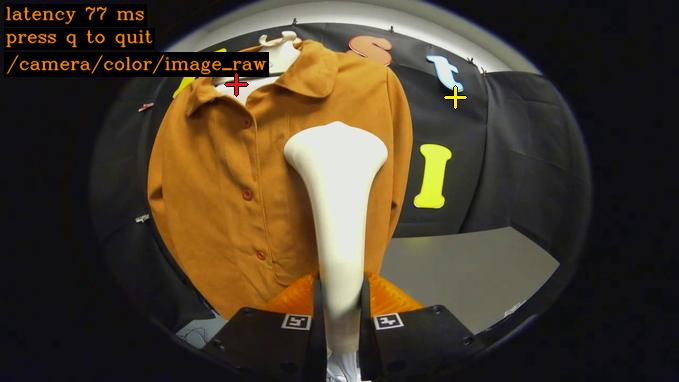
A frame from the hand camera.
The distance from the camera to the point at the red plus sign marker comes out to 15.2 cm.
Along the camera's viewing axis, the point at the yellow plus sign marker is 55.7 cm out.
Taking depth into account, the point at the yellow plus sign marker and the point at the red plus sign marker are 87.6 cm apart.
